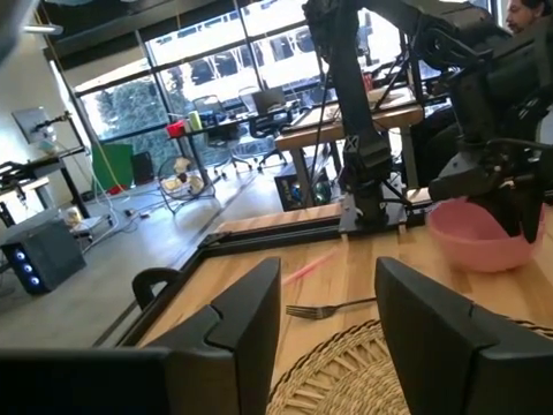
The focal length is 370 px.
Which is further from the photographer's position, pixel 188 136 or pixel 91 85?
pixel 91 85

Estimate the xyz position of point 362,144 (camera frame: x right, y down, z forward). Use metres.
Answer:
(0.148, -0.108, 0.636)

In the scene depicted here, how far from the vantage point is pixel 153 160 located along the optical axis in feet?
15.858

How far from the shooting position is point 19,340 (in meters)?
2.426

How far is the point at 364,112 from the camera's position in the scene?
625 mm

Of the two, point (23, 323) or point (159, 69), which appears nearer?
point (23, 323)

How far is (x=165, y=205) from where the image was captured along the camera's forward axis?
4263 millimetres

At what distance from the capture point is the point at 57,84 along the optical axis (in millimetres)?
4299

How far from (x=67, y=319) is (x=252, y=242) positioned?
2.290 m

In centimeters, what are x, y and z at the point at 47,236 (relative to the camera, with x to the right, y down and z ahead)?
(-184.7, 23.9, 309.9)

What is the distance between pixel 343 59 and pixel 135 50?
4577 millimetres

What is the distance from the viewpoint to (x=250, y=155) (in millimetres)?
4249

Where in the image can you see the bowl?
[478,241]

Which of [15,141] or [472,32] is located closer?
[472,32]

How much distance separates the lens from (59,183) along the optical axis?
4.062 meters

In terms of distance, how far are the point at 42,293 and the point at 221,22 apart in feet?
10.671

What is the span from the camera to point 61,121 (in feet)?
12.649

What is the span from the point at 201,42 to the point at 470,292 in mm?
4487
